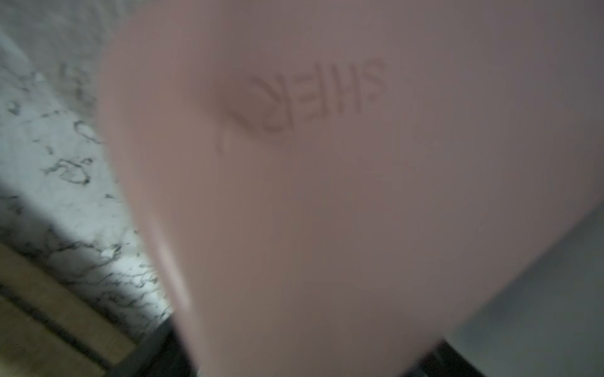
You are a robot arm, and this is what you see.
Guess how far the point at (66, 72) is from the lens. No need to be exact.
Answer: 8 cm.
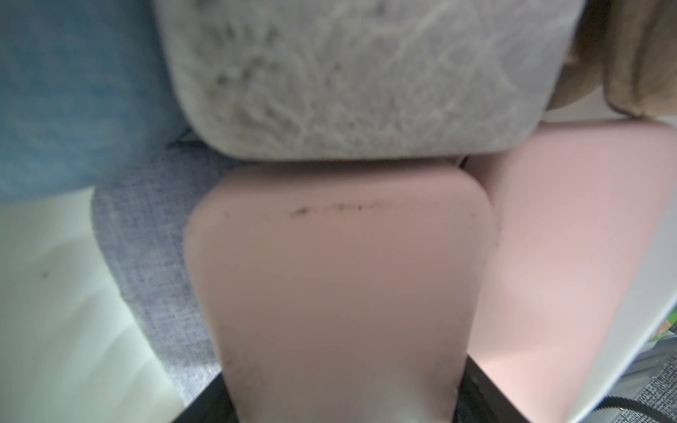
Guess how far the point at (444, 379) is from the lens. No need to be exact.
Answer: 7 cm.
